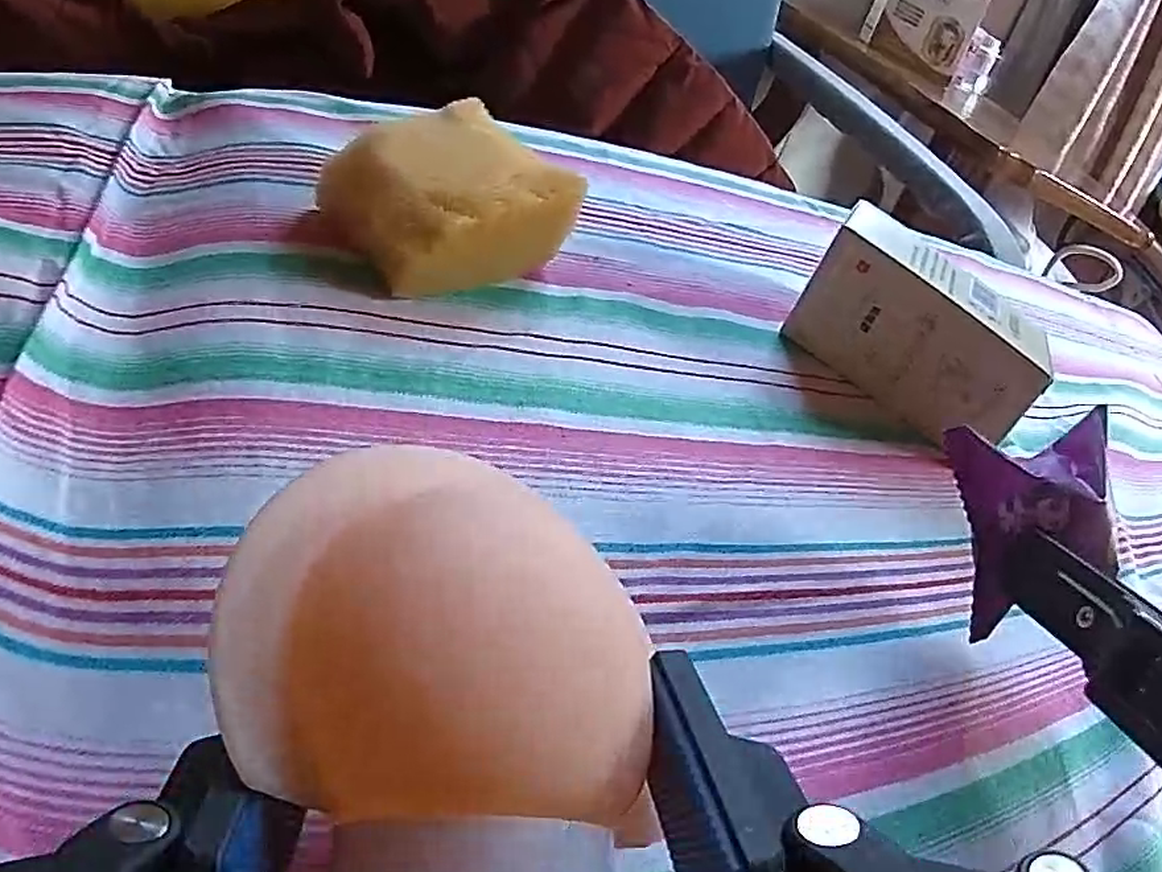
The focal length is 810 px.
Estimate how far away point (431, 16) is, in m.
0.469
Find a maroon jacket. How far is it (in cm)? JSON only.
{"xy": [444, 24], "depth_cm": 47.4}
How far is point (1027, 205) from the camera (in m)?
0.914
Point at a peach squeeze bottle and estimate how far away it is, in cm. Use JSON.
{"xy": [432, 652], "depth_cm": 9.3}
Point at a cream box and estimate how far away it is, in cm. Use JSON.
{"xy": [915, 319], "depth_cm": 26.1}
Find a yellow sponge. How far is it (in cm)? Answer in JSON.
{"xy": [452, 196], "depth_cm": 23.0}
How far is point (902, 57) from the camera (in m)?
1.005
